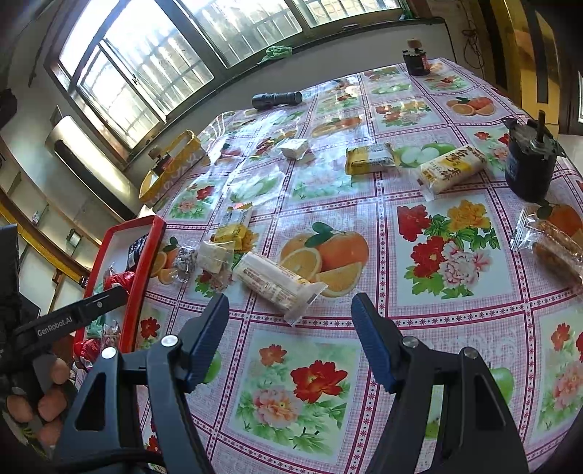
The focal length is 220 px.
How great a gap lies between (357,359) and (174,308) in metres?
0.23

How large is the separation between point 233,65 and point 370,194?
142.9 centimetres

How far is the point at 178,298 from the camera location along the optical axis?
26.3 cm

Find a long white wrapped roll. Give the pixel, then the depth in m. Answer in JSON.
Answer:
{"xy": [279, 283], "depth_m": 0.188}

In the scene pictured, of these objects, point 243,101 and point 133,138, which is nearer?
point 243,101

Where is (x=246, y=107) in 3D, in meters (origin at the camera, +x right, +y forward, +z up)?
(-0.260, 1.177, 0.812)

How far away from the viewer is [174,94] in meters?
1.33

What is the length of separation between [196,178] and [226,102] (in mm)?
1077

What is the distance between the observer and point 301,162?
308 millimetres

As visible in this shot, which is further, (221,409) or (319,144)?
(319,144)

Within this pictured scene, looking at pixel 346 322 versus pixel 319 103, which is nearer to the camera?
pixel 346 322

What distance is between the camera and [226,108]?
46.91 inches

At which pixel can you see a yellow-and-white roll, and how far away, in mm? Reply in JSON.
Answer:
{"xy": [452, 169], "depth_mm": 162}

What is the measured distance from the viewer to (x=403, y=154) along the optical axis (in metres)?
0.23

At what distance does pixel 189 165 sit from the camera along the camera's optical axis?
42.9 centimetres

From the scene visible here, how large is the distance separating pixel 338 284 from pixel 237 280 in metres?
0.11

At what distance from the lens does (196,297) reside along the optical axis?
0.831 feet

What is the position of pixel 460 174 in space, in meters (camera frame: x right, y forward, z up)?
(0.161, 0.159, 0.062)

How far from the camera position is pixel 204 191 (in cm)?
37.7
